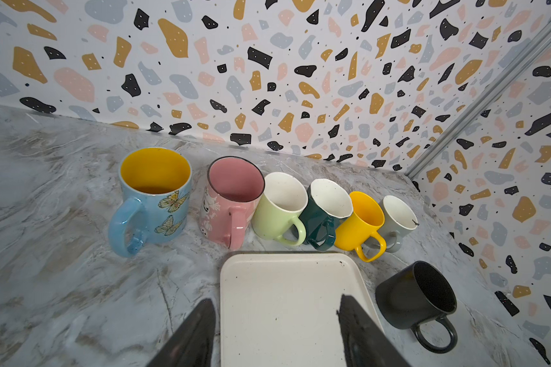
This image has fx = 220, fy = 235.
If this image loads line by line from the bottom up, which of the black mug seen at (415, 297) or the red mug seen at (236, 183) appears on screen first?
the black mug
If a wiper moved leftward across the whole photo, which would it pass later, the red mug seen at (236, 183) or the blue butterfly mug seen at (148, 219)?
the blue butterfly mug
Scanning the image column by column from right to left, which do you reach first, the black mug seen at (415, 297) or the red mug seen at (236, 183)?
the black mug
If this photo were mirrored horizontally, would the blue butterfly mug seen at (148, 219) appear to the left or right of the black mug seen at (415, 297)?
right
